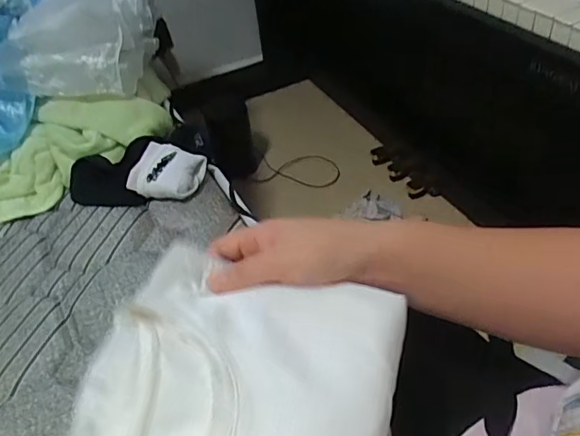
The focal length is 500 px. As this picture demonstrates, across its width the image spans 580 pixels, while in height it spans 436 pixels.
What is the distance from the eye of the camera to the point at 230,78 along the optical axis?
5.754 feet

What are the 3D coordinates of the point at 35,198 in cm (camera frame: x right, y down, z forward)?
(-34.4, -2.6, 68.2)

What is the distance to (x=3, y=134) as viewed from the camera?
740mm

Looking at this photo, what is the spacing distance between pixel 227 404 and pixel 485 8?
535 mm

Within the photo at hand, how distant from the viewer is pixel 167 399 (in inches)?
11.98

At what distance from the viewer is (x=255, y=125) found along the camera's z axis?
1830mm

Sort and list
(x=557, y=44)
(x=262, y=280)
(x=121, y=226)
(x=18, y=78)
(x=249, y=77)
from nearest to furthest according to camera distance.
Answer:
(x=262, y=280) → (x=557, y=44) → (x=121, y=226) → (x=18, y=78) → (x=249, y=77)

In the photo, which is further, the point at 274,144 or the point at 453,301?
the point at 274,144

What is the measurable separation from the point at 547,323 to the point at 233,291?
0.822 ft

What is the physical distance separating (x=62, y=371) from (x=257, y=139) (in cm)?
110.1

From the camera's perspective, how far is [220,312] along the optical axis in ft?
1.226

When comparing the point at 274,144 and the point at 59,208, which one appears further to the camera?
the point at 274,144

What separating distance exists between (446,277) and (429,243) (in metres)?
0.031

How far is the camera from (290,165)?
1455 mm

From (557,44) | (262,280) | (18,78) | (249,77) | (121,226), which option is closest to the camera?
(262,280)

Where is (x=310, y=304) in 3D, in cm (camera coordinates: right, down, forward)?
(1.5, 6.6, 38.2)

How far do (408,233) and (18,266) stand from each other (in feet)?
1.499

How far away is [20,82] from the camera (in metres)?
0.732

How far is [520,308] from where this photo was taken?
403mm

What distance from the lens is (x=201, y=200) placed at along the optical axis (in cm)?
64.7

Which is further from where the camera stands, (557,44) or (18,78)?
(18,78)

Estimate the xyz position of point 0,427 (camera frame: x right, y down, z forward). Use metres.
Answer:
(-0.260, 0.187, 0.452)

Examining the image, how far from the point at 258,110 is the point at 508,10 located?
4.263ft
